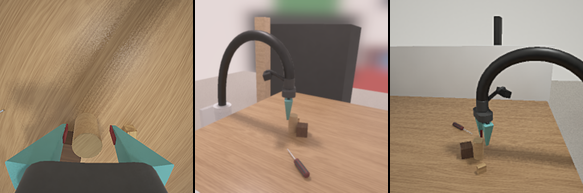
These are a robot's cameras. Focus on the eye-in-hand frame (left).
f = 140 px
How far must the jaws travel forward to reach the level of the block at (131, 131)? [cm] 4.1 cm
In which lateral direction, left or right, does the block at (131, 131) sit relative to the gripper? Right
